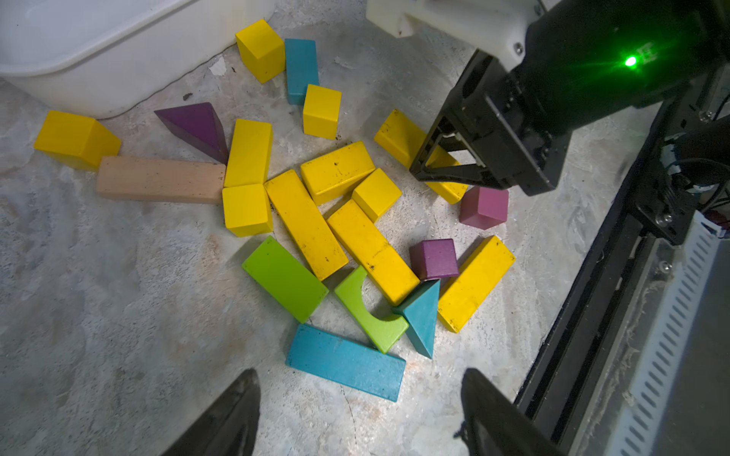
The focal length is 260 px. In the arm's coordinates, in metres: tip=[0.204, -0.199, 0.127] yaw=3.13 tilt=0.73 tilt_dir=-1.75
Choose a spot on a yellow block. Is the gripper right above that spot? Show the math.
Yellow block: pixel (74, 140)
Where the gripper would land: (339, 338)
Error right in the picture ≈ -0.193 m
Error up in the picture ≈ 0.131 m
Picture right, in the arm's axes = (cos(yaw), sin(yaw)) = (cos(3.13), sin(3.13)) = (-1.000, 0.012)
Picture up, in the arm's axes = (-sin(yaw), cos(yaw)) = (-0.012, -1.000)
Move = error right · picture right + error up · picture up = -0.193 · (-1.000, 0.012) + 0.131 · (-0.012, -1.000) = (0.191, -0.133) m
Goal = tip + move = (0.204, -0.199) + (0.191, -0.133) = (0.395, -0.332) m
Length of the move = √(0.191² + (-0.133)²) = 0.233 m
Lined up (within 0.02 m)? 0.233 ≥ 0.02, so no
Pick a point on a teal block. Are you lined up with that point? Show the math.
Teal block: pixel (328, 357)
Where the gripper would land: (339, 338)
Error right in the picture ≈ -0.008 m
Error up in the picture ≈ -0.012 m
Picture right, in the arm's axes = (cos(yaw), sin(yaw)) = (cos(3.13), sin(3.13)) = (-1.000, 0.012)
Picture up, in the arm's axes = (-sin(yaw), cos(yaw)) = (-0.012, -1.000)
Move = error right · picture right + error up · picture up = -0.008 · (-1.000, 0.012) + (-0.012) · (-0.012, -1.000) = (0.008, 0.012) m
Goal = tip + move = (0.204, -0.199) + (0.008, 0.012) = (0.212, -0.187) m
Length of the move = √(0.008² + 0.012²) = 0.014 m
Lined up (within 0.02 m)? 0.014 < 0.02, so yes
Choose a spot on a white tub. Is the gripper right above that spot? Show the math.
White tub: pixel (89, 54)
Where the gripper would land: (339, 338)
Error right in the picture ≈ -0.166 m
Error up in the picture ≈ 0.169 m
Picture right, in the arm's axes = (cos(yaw), sin(yaw)) = (cos(3.13), sin(3.13)) = (-1.000, 0.012)
Picture up, in the arm's axes = (-sin(yaw), cos(yaw)) = (-0.012, -1.000)
Move = error right · picture right + error up · picture up = -0.166 · (-1.000, 0.012) + 0.169 · (-0.012, -1.000) = (0.164, -0.171) m
Goal = tip + move = (0.204, -0.199) + (0.164, -0.171) = (0.368, -0.370) m
Length of the move = √(0.164² + (-0.171)²) = 0.237 m
Lined up (within 0.02 m)? 0.237 ≥ 0.02, so no
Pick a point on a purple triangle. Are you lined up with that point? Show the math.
Purple triangle: pixel (194, 122)
Where the gripper would land: (339, 338)
Error right in the picture ≈ -0.118 m
Error up in the picture ≈ 0.153 m
Picture right, in the arm's axes = (cos(yaw), sin(yaw)) = (cos(3.13), sin(3.13)) = (-1.000, 0.012)
Picture up, in the arm's axes = (-sin(yaw), cos(yaw)) = (-0.012, -1.000)
Move = error right · picture right + error up · picture up = -0.118 · (-1.000, 0.012) + 0.153 · (-0.012, -1.000) = (0.116, -0.154) m
Goal = tip + move = (0.204, -0.199) + (0.116, -0.154) = (0.320, -0.353) m
Length of the move = √(0.116² + (-0.154)²) = 0.193 m
Lined up (within 0.02 m)? 0.193 ≥ 0.02, so no
